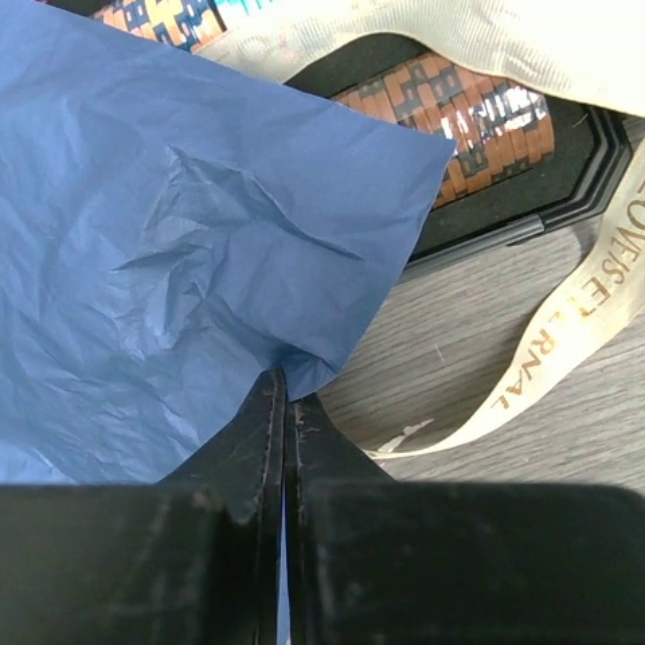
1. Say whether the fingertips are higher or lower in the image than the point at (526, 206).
lower
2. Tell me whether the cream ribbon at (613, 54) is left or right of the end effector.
right
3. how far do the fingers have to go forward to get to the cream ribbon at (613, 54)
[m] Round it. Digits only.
0.04
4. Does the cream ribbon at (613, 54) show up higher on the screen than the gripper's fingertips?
yes
